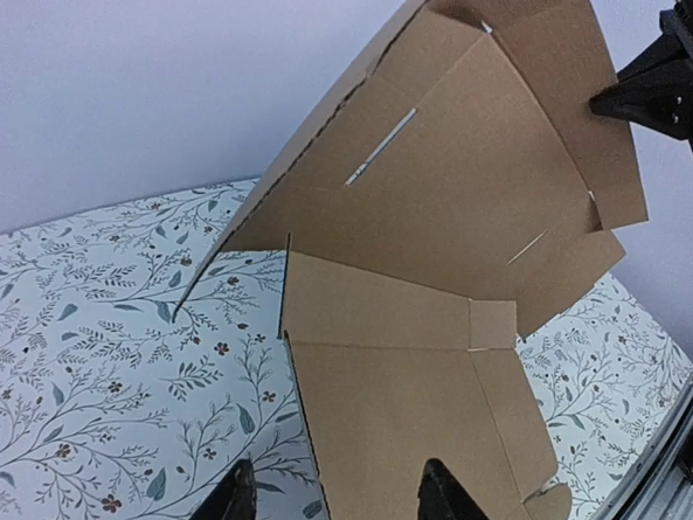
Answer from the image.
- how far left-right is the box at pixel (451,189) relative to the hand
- right by 8.0 centimeters
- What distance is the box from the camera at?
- 27.1 centimeters
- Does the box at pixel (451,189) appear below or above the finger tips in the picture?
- above
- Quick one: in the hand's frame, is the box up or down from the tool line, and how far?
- up by 2.7 centimeters
